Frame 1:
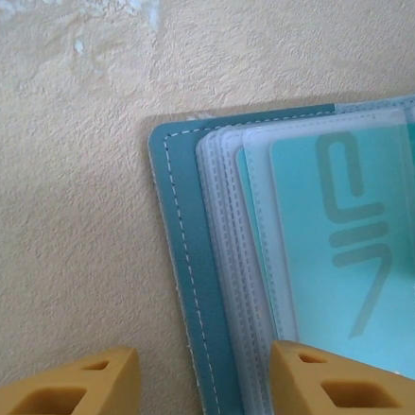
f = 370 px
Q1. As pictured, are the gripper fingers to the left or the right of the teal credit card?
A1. left

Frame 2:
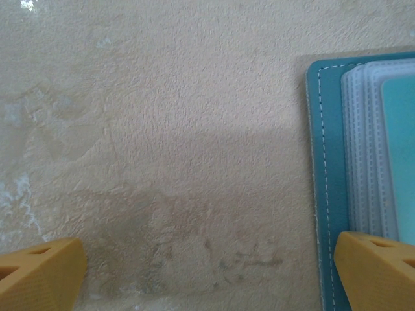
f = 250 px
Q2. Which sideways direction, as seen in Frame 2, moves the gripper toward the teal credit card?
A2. right

